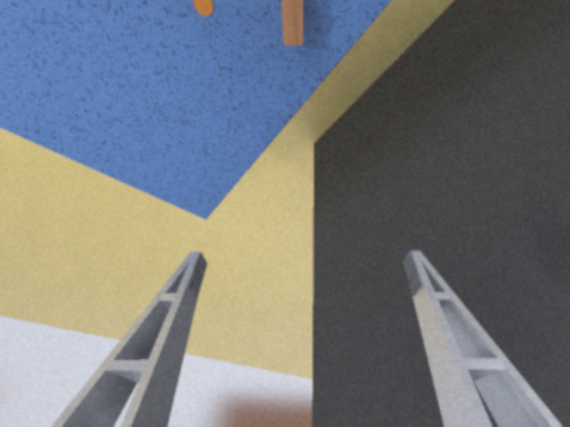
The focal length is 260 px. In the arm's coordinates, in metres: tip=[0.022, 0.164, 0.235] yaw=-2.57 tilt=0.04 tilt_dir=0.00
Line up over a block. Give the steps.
Block: pixel (292, 12)
Where the gripper would land: (311, 49)
Offset right in the image ≈ -0.022 m
Offset up in the image ≈ 0.046 m
Image right, in the arm's axes = (cos(yaw), sin(yaw)) = (cos(-2.57), sin(-2.57)) = (-0.841, -0.541)
Image up, in the arm's axes = (-sin(yaw), cos(yaw)) = (0.541, -0.841)
Move = offset right × image right + offset up × image up = -0.022 × (-0.841, -0.541) + 0.046 × (0.541, -0.841) = (0.043, -0.027) m
New position = tip + move = (0.022, 0.164) + (0.043, -0.027) = (0.065, 0.137) m
Length of the move = √(0.043² + (-0.027)²) = 0.051 m
Already lined up (within 0.02 m)? 0.051 ≥ 0.02, so no
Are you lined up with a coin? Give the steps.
Coin: pixel (203, 4)
Where the gripper would land: (311, 49)
Offset right in the image ≈ -0.132 m
Offset up in the image ≈ 0.048 m
Image right, in the arm's axes = (cos(yaw), sin(yaw)) = (cos(-2.57), sin(-2.57)) = (-0.841, -0.541)
Image up, in the arm's axes = (-sin(yaw), cos(yaw)) = (0.541, -0.841)
Move = offset right × image right + offset up × image up = -0.132 × (-0.841, -0.541) + 0.048 × (0.541, -0.841) = (0.137, 0.031) m
New position = tip + move = (0.022, 0.164) + (0.137, 0.031) = (0.159, 0.195) m
Length of the move = √(0.137² + 0.031²) = 0.140 m
Lined up (within 0.02 m)? 0.140 ≥ 0.02, so no
